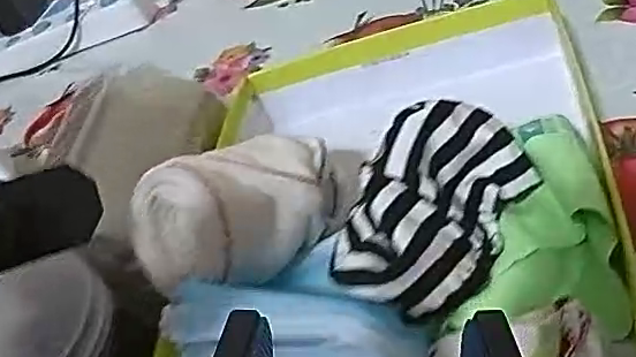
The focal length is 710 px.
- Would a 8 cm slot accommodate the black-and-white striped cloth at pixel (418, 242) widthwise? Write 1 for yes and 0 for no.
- 1
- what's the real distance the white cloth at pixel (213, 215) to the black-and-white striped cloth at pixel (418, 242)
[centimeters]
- About 6.7 cm.
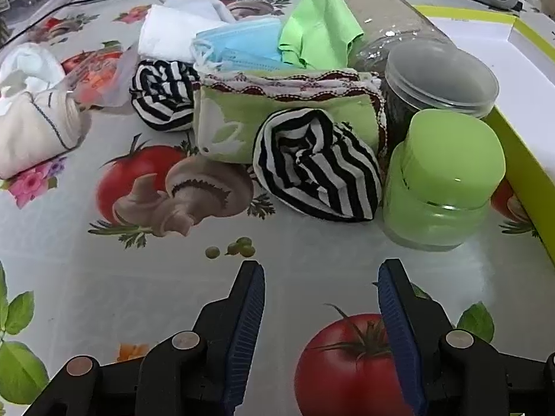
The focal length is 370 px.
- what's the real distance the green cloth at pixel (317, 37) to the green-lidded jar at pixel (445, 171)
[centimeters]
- About 15.4 cm.
